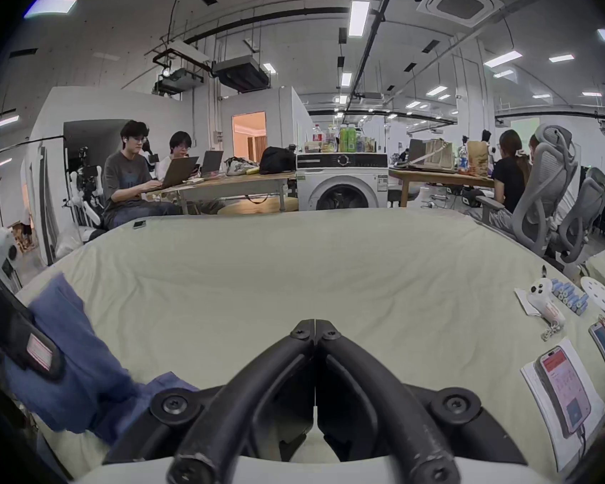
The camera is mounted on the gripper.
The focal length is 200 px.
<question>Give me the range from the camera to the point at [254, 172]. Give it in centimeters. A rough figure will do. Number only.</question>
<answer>127</answer>
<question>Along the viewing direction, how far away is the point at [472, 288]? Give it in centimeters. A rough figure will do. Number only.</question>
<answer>32</answer>
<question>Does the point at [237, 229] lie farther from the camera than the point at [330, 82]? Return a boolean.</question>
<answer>false</answer>
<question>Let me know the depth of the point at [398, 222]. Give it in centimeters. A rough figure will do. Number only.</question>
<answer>72</answer>
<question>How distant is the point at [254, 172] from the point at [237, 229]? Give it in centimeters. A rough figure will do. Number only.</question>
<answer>66</answer>
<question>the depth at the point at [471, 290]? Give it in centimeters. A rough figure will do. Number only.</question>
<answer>31</answer>
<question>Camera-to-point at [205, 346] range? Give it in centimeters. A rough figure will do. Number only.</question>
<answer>26</answer>
